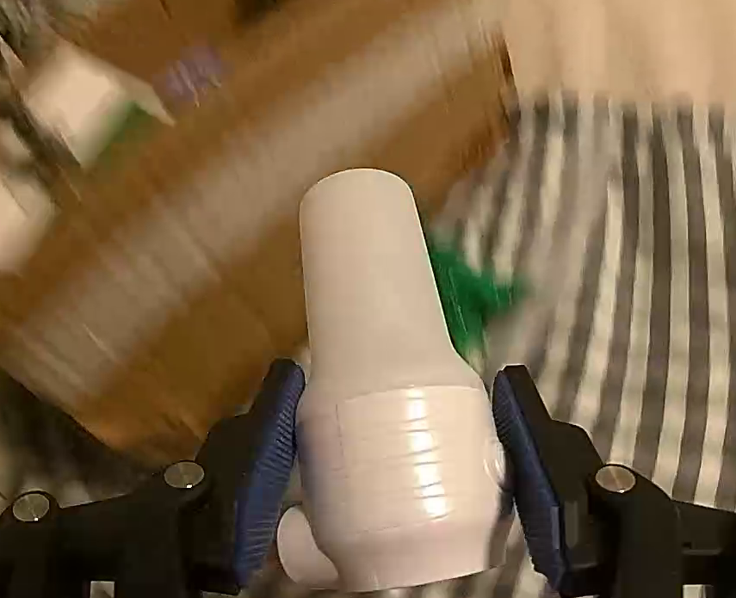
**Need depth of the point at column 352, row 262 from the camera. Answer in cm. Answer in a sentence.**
The range from the camera to the point at column 352, row 262 is 12.2 cm.

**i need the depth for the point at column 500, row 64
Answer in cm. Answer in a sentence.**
The depth of the point at column 500, row 64 is 25.9 cm.

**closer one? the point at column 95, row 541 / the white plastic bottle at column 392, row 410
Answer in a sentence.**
Between the white plastic bottle at column 392, row 410 and the point at column 95, row 541, the nearer to the camera turns out to be the point at column 95, row 541.

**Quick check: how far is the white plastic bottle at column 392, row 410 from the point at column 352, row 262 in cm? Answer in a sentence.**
The 3D distance between the white plastic bottle at column 392, row 410 and the point at column 352, row 262 comes to 3.8 cm.

